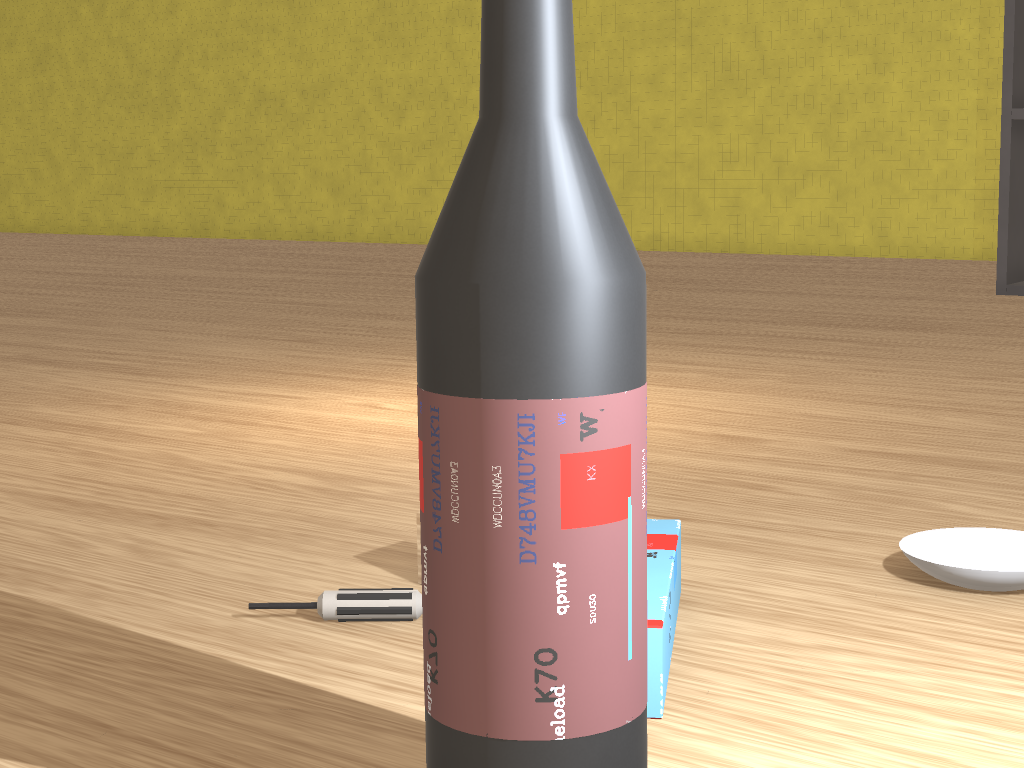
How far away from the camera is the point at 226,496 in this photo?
105.7 cm

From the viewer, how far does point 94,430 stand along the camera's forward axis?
4.334ft

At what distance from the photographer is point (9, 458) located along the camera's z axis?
1203mm

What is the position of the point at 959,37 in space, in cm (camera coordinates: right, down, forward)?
(87.5, -67.8, 308.3)

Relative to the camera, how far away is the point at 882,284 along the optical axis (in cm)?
260.6

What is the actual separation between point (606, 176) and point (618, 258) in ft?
10.304

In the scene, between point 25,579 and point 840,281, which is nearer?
point 25,579

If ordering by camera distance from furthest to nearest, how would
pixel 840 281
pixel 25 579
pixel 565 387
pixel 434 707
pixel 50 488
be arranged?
1. pixel 840 281
2. pixel 50 488
3. pixel 25 579
4. pixel 434 707
5. pixel 565 387

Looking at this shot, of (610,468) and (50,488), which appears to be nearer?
(610,468)

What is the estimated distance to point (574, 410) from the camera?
1.605 feet

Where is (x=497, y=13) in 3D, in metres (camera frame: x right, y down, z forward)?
(-0.005, -0.116, 0.496)

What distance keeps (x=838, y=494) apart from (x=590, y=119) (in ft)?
8.726

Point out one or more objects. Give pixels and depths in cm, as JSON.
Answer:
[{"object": "screwdriver", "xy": [360, 605], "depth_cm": 76.3}]

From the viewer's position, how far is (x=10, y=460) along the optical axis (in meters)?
1.195

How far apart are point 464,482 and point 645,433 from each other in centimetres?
6.4

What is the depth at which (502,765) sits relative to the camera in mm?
506

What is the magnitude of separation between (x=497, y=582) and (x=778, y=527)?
1.578 feet

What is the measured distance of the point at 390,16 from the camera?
3914 mm
